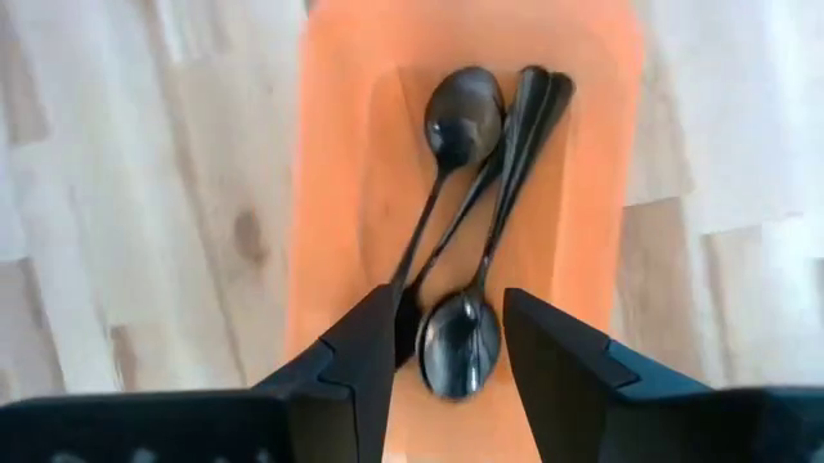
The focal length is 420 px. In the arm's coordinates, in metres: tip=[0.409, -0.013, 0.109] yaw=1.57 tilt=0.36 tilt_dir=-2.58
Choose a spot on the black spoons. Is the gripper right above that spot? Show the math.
Black spoons: at (500, 206)
Going straight down, the gripper lands at: (482, 253)
Error right in the image ~ 0.009 m
Error up in the image ~ 0.025 m
Image right, in the arm's axes = (cos(yaw), sin(yaw)) = (cos(1.57), sin(1.57)) = (0.001, 1.000)
Image up, in the arm's axes = (-sin(yaw), cos(yaw)) = (-1.000, 0.001)
Move = error right * image right + error up * image up = 0.009 * (0.001, 1.000) + 0.025 * (-1.000, 0.001) = (-0.025, 0.009) m
New position = tip + move = (0.409, -0.013) + (-0.025, 0.009) = (0.384, -0.004) m
Distance to move = sqrt((-0.025)**2 + 0.009**2) = 0.027 m
Lined up (within 0.02 m)? 0.027 >= 0.02, so no
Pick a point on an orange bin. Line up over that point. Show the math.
Orange bin: at (337, 193)
Going straight down, the gripper lands at: (482, 253)
Error right in the image ~ -0.081 m
Error up in the image ~ 0.032 m
Image right, in the arm's axes = (cos(yaw), sin(yaw)) = (cos(1.57), sin(1.57)) = (0.001, 1.000)
Image up, in the arm's axes = (-sin(yaw), cos(yaw)) = (-1.000, 0.001)
Move = error right * image right + error up * image up = -0.081 * (0.001, 1.000) + 0.032 * (-1.000, 0.001) = (-0.032, -0.081) m
New position = tip + move = (0.409, -0.013) + (-0.032, -0.081) = (0.377, -0.094) m
Distance to move = sqrt((-0.032)**2 + (-0.081)**2) = 0.087 m
Lined up before the move (within 0.02 m)? 0.087 >= 0.02, so no
